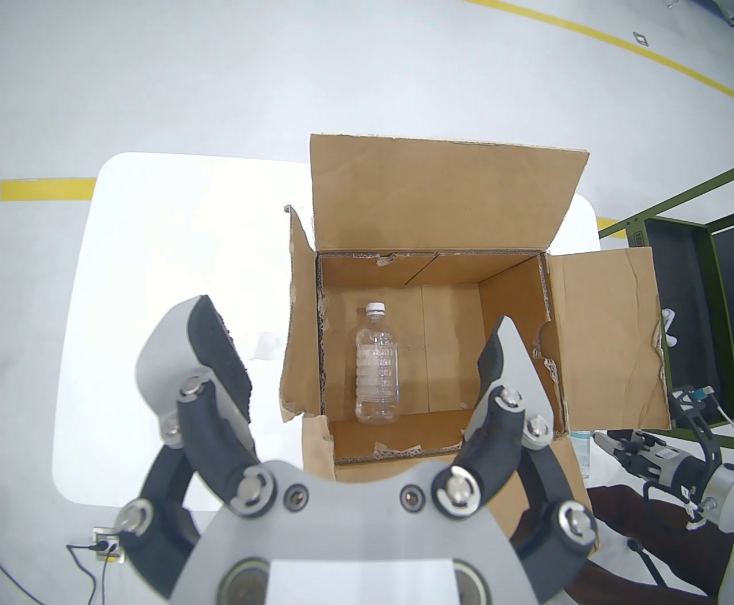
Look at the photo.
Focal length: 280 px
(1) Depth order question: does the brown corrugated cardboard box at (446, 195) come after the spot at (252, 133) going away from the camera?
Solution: No.
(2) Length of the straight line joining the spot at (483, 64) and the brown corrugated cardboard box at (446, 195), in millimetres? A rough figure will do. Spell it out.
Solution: One thousand six hundred ninety-nine millimetres.
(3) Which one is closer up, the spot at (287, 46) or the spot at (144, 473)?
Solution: The spot at (144, 473).
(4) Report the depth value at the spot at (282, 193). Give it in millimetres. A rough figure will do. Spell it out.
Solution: Four hundred ninety-four millimetres.
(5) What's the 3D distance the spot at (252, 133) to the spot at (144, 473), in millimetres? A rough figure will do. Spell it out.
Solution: One thousand two hundred fifty-seven millimetres.
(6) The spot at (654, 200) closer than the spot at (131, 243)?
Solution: No.
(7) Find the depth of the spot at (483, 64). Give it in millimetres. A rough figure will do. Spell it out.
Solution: One thousand three hundred eighty-three millimetres.
